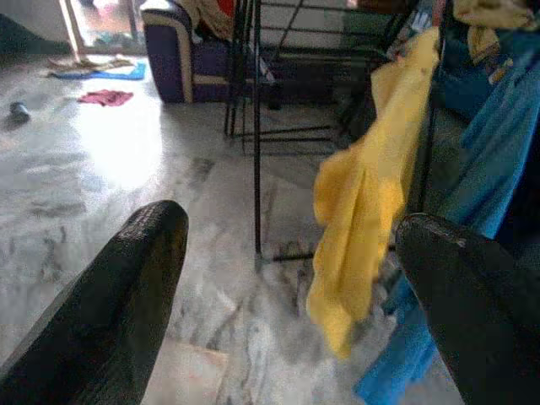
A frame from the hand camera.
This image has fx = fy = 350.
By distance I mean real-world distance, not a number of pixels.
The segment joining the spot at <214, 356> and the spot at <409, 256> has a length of 31.9 inches.
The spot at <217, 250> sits 41.6 inches from the camera.
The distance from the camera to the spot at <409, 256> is 3.7 inches.
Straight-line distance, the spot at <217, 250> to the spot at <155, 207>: 39.0 inches.
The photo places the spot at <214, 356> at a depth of 31.7 inches.
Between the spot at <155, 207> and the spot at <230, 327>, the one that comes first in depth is the spot at <155, 207>.
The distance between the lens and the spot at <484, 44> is 36.7 inches.
